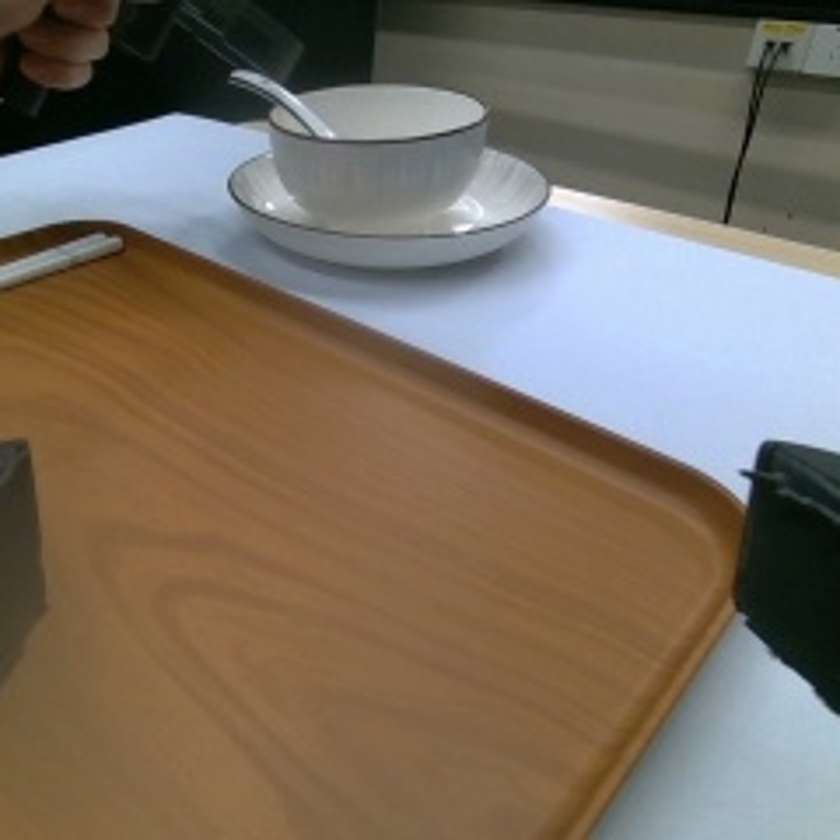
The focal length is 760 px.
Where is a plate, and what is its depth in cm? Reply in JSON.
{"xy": [442, 236], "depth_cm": 36.3}
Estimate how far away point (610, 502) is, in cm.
24.4
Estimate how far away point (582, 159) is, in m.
1.510
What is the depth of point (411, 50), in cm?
164.1
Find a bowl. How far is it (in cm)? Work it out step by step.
Position in the image: (390, 169)
Edges: (274, 152), (481, 152)
Apparent span = 481 - 274 = 207 px
Physical span ≈ 10.3 cm
Depth = focal length × physical span / apparent span = 760 × 10.3 / 207 = 37.8 cm
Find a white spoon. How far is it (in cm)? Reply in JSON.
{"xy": [264, 85], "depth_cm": 39.6}
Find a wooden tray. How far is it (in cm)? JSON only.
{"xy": [376, 635], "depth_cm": 20.2}
